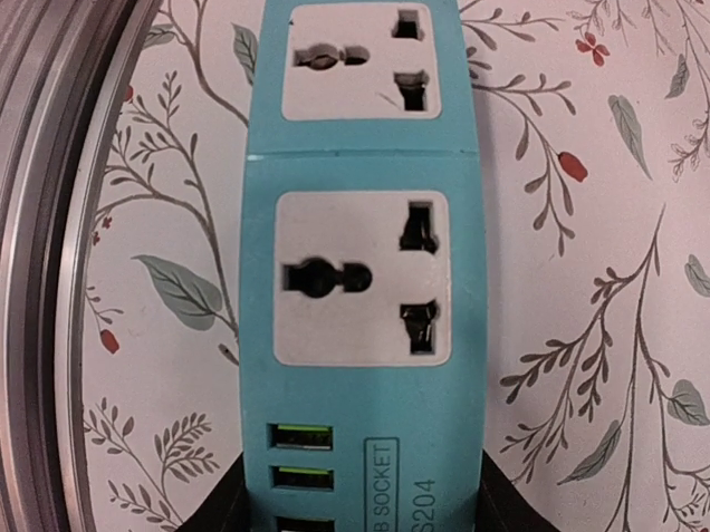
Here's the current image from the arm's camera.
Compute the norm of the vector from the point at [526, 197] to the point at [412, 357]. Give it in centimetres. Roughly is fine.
6 centimetres
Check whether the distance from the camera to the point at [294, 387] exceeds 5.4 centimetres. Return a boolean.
true
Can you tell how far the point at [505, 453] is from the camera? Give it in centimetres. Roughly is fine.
10 centimetres
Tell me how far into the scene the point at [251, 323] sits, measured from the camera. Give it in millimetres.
74 millimetres
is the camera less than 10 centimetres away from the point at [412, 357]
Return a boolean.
true
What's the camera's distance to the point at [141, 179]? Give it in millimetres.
107 millimetres
